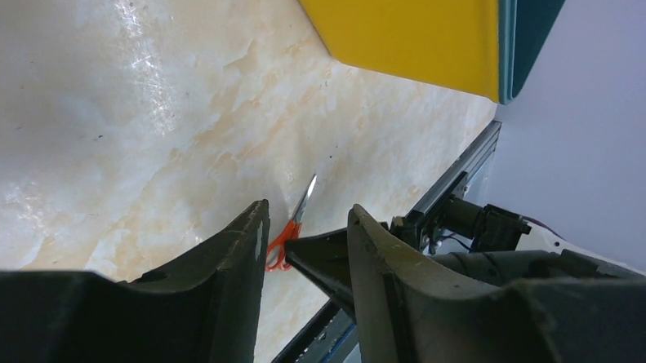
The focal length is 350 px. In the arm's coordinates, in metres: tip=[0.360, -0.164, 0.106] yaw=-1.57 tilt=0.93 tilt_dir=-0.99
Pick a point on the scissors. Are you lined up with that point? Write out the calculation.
Scissors: at (291, 232)
Where the gripper would land if lowered straight down: (189, 158)
Offset right in the picture ≈ 0.090 m
Offset up in the picture ≈ -0.099 m
Picture right, in the arm's axes = (cos(yaw), sin(yaw)) = (cos(-1.57), sin(-1.57)) = (0.001, -1.000)
Picture up, in the arm's axes = (-sin(yaw), cos(yaw)) = (1.000, 0.001)
Move = offset right × picture right + offset up × picture up = 0.090 × (0.001, -1.000) + (-0.099) × (1.000, 0.001) = (-0.099, -0.090) m
New position = tip + move = (0.360, -0.164) + (-0.099, -0.090) = (0.261, -0.254) m
Distance to move = √((-0.099)² + (-0.090)²) = 0.134 m
Lined up (within 0.02 m)? 0.134 ≥ 0.02, so no
